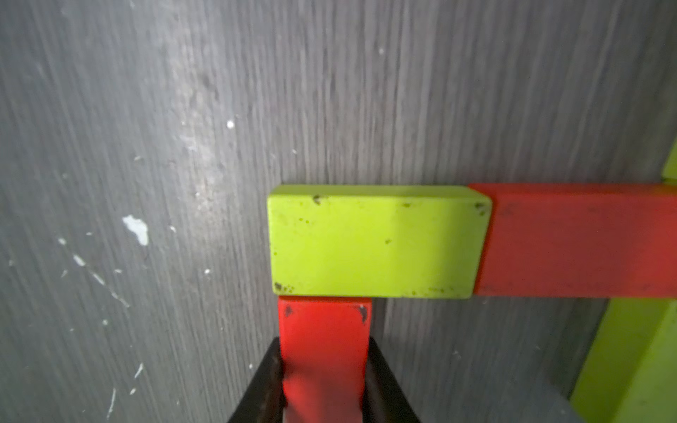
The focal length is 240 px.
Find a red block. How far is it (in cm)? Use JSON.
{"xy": [324, 340], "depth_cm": 7.3}
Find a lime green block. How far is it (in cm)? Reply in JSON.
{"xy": [377, 241], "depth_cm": 6.3}
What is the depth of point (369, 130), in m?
0.07
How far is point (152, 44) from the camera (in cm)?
6.9
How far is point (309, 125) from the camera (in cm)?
7.3
